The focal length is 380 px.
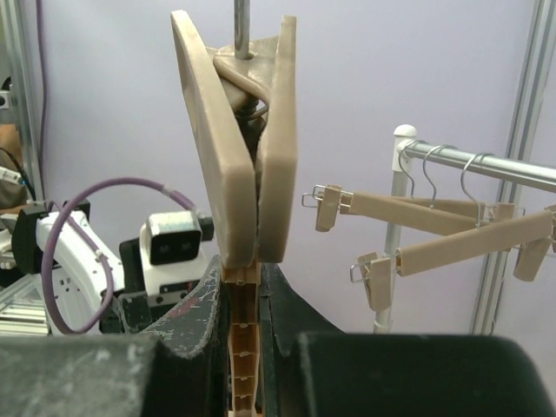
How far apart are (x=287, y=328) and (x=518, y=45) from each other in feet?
2.792

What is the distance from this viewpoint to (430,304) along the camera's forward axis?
887 millimetres

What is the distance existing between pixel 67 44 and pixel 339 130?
1.941 feet

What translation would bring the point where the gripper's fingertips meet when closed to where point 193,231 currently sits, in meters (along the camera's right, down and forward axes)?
(-0.058, -0.003, 0.155)

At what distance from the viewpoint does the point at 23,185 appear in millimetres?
817

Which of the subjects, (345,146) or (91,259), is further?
(345,146)

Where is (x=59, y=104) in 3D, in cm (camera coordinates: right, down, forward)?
(-47.5, -22.6, 79.1)

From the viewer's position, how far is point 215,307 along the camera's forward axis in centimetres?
9.0

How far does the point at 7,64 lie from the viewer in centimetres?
76.3

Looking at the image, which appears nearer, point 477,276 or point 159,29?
point 159,29

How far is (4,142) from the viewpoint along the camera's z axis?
78.1 centimetres

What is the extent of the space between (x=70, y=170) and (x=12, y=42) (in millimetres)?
279

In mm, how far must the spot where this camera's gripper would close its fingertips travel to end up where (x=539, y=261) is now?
416

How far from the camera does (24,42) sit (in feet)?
2.452

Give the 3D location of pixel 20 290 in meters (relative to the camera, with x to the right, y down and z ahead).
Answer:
(-0.801, 0.255, 1.120)

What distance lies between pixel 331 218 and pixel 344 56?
0.397 metres

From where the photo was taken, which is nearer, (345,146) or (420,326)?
(345,146)

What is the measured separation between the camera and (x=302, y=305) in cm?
9.4

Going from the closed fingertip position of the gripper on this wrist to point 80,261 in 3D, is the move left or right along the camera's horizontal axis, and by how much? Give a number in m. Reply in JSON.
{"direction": "left", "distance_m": 0.227}

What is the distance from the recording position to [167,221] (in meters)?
0.297

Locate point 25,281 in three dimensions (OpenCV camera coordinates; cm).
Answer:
(-82.3, 23.9, 117.7)

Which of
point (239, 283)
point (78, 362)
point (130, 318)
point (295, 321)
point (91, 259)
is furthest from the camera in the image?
point (91, 259)

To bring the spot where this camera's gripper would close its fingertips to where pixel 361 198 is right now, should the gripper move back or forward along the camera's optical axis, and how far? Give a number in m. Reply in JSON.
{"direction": "forward", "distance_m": 0.333}

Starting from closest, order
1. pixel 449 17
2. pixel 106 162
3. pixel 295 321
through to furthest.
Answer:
1. pixel 295 321
2. pixel 449 17
3. pixel 106 162

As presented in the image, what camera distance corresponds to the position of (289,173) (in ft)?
0.275

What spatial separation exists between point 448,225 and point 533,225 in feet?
0.274

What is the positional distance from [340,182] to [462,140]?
25.6 cm
